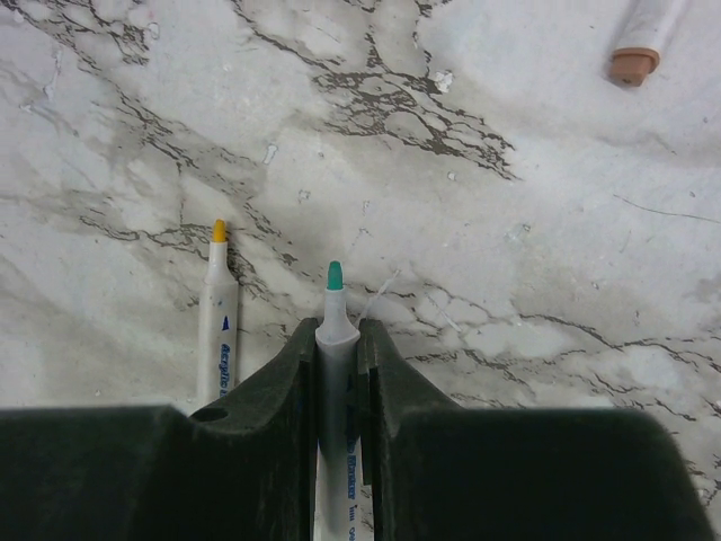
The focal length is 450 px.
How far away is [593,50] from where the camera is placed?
134 millimetres

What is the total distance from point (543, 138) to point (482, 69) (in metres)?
0.03

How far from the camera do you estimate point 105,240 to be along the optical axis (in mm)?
151

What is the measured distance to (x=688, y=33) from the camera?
13.2 centimetres

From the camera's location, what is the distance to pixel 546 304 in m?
0.15

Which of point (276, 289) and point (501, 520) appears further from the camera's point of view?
point (276, 289)

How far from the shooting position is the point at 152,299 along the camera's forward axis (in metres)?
0.15

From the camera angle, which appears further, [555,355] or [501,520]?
[555,355]

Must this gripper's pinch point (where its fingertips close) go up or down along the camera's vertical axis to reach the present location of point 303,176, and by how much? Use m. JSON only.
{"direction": "up", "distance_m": 0.050}

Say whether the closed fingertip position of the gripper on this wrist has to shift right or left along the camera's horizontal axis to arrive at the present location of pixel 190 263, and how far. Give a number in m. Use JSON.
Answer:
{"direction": "left", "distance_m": 0.052}

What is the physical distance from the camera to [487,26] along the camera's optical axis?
13.4cm

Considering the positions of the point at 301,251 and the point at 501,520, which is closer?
the point at 501,520

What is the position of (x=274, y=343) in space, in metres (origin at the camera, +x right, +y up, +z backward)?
(-0.031, -0.025, -0.156)

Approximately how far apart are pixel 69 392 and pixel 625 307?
0.658 ft

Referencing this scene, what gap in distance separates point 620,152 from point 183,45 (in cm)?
14.2

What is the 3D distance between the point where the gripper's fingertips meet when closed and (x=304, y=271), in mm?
23

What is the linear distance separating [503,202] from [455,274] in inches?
1.10

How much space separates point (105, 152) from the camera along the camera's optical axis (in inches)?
5.74

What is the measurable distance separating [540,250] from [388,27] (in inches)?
3.36

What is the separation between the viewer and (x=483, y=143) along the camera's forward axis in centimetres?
14.0

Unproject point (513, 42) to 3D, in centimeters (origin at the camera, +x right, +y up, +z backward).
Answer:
(4.6, 7.0, -13.4)

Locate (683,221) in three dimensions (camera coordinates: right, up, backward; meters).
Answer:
(0.104, 0.017, -0.142)

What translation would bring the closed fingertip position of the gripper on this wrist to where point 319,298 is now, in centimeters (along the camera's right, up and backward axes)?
(-0.8, 1.0, -0.3)

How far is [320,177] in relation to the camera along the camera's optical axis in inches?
5.69

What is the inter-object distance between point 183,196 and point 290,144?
40 millimetres
